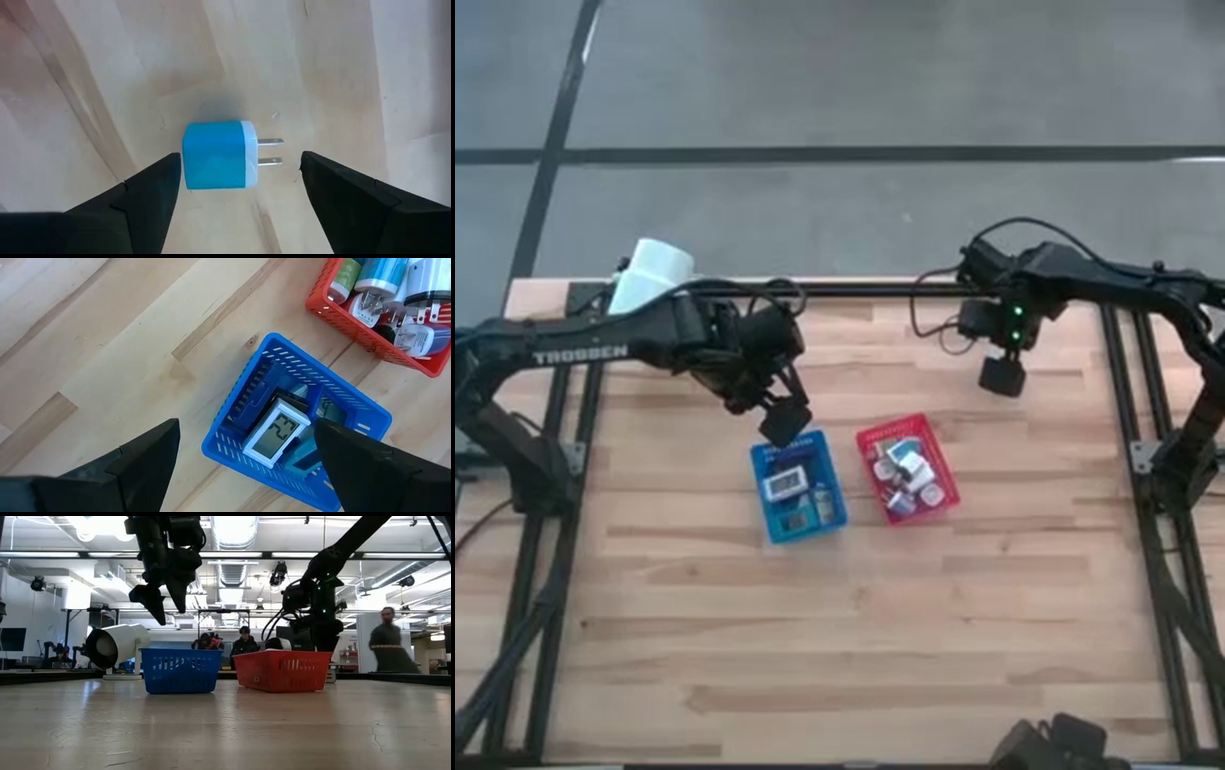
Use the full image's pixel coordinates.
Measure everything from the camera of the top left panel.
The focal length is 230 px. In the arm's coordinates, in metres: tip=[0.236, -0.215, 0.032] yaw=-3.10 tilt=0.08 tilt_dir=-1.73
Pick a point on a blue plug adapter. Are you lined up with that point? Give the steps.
Blue plug adapter: pixel (218, 156)
Where the gripper would land: (245, 159)
Error right in the picture ≈ -0.013 m
Error up in the picture ≈ 0.002 m
Picture right, in the arm's axes = (cos(yaw), sin(yaw)) = (cos(-3.10), sin(-3.10)) = (-0.999, -0.042)
Picture up, in the arm's axes = (-sin(yaw), cos(yaw)) = (0.042, -0.999)
Move = error right × picture right + error up × picture up = -0.013 × (-0.999, -0.042) + 0.002 × (0.042, -0.999) = (0.013, -0.001) m
New position = tip + move = (0.236, -0.215) + (0.013, -0.001) = (0.249, -0.216) m
Distance to move = √(0.013² + (-0.001)²) = 0.013 m
Lined up (within 0.02 m)? 0.013 < 0.02, so yes
